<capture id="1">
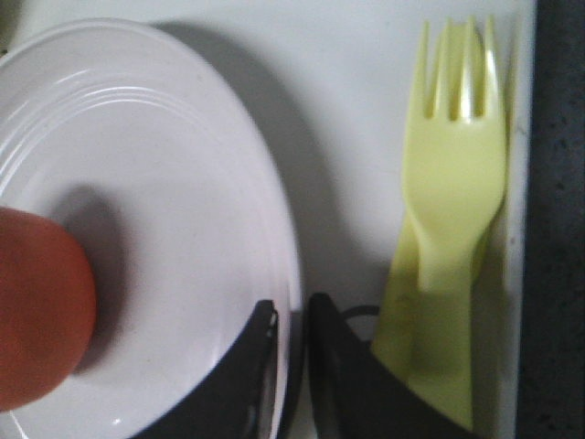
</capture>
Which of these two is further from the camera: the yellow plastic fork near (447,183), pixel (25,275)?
Pixel (25,275).
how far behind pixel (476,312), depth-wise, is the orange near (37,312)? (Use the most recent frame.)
3 cm.
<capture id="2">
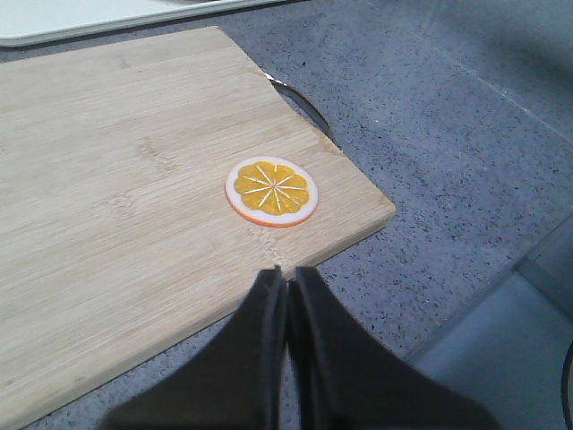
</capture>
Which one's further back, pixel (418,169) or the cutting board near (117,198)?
Pixel (418,169).
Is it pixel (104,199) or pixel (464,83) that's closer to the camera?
Pixel (104,199).
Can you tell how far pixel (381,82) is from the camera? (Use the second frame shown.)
41 cm.
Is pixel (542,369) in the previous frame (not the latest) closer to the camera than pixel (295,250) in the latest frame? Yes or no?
Yes.
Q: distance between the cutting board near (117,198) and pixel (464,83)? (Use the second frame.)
34 cm.
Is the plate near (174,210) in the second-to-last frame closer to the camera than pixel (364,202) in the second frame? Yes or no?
Yes.
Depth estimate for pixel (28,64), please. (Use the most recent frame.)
32 cm.
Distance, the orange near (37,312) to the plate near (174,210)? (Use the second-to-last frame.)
5 cm.
